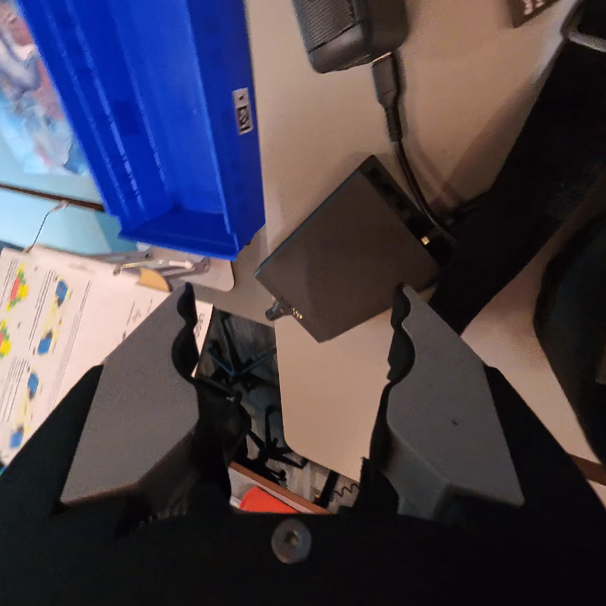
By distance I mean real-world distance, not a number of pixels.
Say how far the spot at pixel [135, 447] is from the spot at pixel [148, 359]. ~1.1 in
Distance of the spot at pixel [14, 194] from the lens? ~29.0 in
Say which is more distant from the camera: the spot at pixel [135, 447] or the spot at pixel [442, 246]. the spot at pixel [442, 246]
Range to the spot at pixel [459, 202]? ~6.5 in
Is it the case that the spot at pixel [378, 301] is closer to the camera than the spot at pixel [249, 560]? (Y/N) N
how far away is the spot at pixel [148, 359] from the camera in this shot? ~3.5 in
